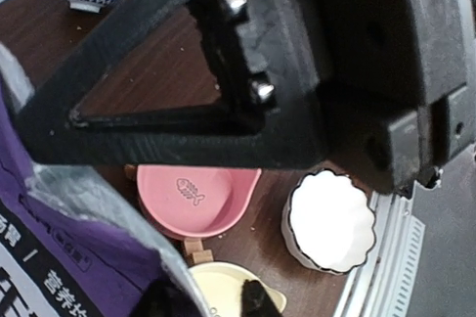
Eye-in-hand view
Which way should the end effector shift to line up with the purple bag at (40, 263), left or right? Answer: left
Along the approach vector, what's the offset from the TCP to the purple bag? Answer: 0.3 inches
